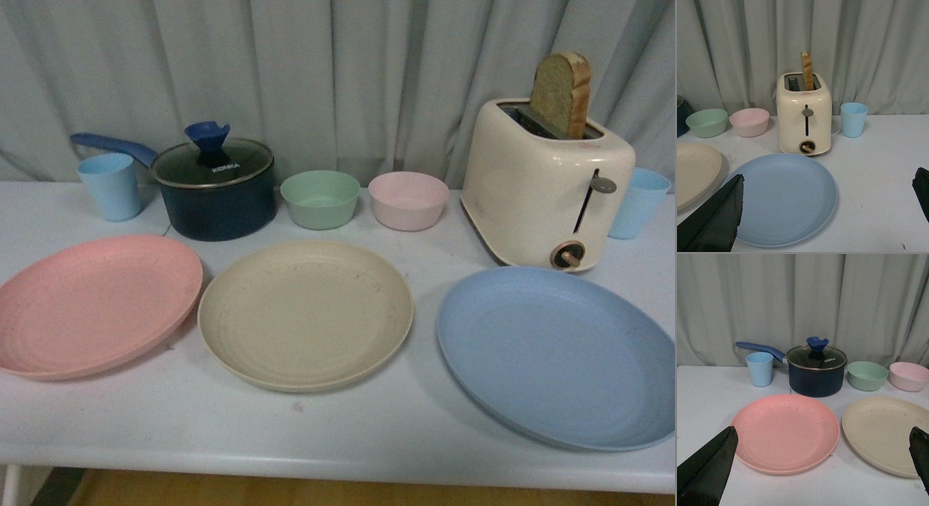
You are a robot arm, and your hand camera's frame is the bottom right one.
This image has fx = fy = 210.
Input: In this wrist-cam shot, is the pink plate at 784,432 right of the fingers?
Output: Nope.
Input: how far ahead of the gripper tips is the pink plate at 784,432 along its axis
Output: Approx. 26.8 centimetres.
